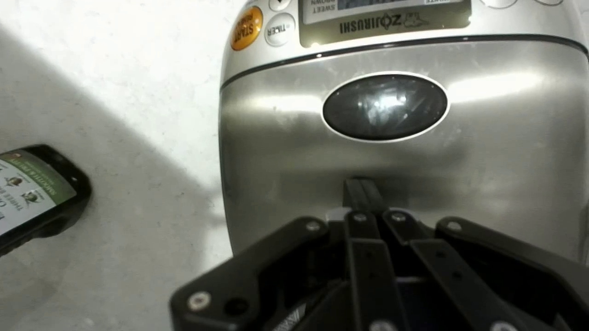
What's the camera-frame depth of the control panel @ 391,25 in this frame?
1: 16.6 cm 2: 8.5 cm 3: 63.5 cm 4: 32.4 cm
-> 1
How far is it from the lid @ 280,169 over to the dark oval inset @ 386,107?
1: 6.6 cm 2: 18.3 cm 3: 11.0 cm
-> 1
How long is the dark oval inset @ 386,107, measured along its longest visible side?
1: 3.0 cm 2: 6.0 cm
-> 2
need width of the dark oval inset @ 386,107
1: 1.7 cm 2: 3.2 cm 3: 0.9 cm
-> 2
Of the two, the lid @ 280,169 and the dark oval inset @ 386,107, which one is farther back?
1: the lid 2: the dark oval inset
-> 1
